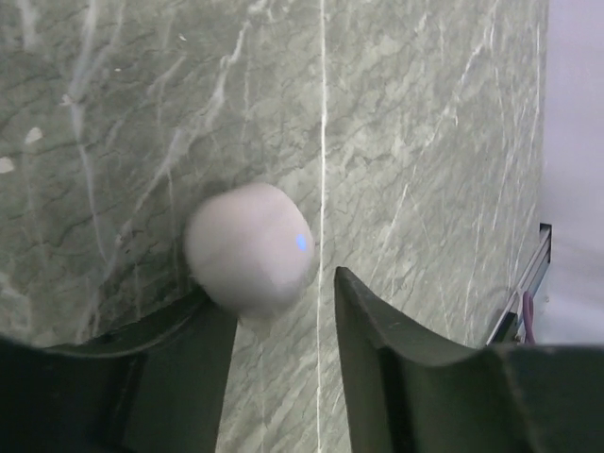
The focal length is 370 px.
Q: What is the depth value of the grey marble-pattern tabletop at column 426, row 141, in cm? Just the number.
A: 25.3
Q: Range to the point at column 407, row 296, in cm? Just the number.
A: 26.9
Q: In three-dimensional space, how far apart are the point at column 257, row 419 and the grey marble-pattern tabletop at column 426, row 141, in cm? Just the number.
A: 20.1
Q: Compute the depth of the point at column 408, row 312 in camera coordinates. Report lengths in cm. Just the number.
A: 27.4
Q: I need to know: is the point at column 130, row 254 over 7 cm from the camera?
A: yep
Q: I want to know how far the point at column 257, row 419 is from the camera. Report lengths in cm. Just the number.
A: 17.6
